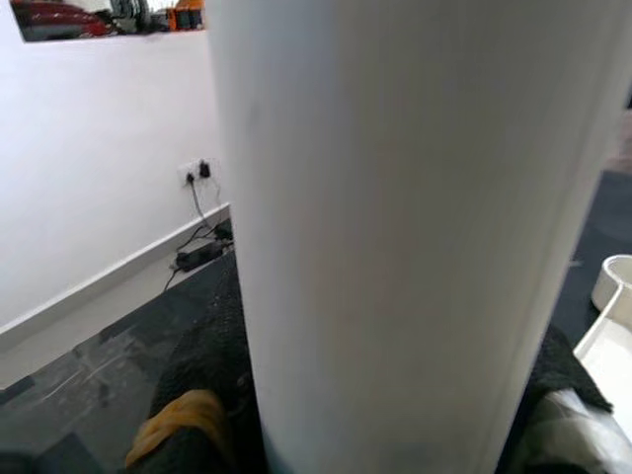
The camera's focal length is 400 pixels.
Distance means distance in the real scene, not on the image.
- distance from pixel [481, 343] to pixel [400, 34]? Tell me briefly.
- Going straight from pixel [481, 343] to pixel [400, 34] covers 39 millimeters.
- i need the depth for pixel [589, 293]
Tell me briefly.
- Pixel [589, 293] is at a depth of 315 millimeters.
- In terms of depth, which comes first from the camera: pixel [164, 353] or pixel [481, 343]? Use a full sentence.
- Of pixel [164, 353] and pixel [481, 343], the shallower in depth is pixel [481, 343].
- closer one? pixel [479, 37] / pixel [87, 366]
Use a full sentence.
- Checking pixel [479, 37] against pixel [87, 366], the one with less depth is pixel [479, 37].
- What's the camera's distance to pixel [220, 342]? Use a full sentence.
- Relative to the camera, pixel [220, 342] sits at a depth of 63 millimeters.
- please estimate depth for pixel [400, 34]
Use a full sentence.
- The distance between the camera and pixel [400, 34] comes out to 37 millimeters.
